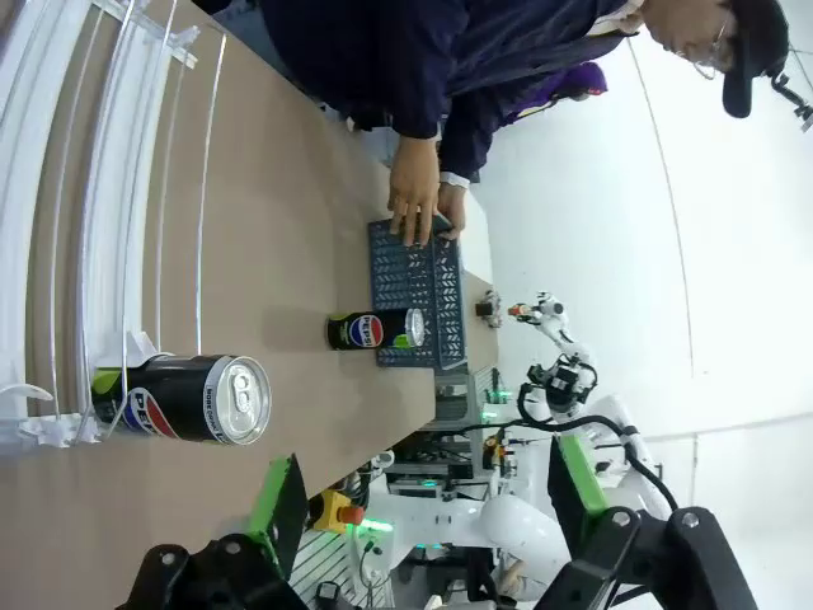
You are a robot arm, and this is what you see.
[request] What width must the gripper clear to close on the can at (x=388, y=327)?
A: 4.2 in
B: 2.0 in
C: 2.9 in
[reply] B
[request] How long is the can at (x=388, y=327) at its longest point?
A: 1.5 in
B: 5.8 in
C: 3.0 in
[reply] B
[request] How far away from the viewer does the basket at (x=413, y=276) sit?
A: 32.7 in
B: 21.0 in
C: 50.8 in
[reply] A
